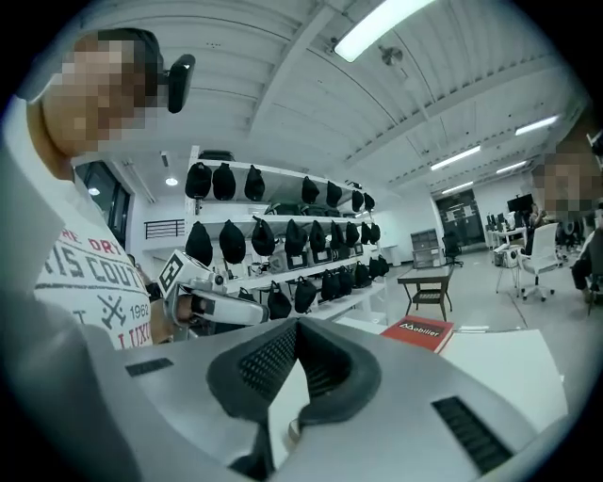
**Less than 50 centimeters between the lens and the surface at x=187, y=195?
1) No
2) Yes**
1

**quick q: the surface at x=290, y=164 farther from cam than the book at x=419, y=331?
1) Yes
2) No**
1

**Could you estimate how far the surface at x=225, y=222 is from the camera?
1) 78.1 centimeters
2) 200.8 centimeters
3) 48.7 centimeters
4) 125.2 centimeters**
1

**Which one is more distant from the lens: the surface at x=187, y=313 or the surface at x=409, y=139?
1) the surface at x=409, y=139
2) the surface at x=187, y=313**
1

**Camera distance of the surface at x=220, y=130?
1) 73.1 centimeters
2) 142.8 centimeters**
2

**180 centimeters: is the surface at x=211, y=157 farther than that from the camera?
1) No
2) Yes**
1

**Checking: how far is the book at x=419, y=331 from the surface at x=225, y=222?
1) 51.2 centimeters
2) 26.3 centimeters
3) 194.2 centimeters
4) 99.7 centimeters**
4

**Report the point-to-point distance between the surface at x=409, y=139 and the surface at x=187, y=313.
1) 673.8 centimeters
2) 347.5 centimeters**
2

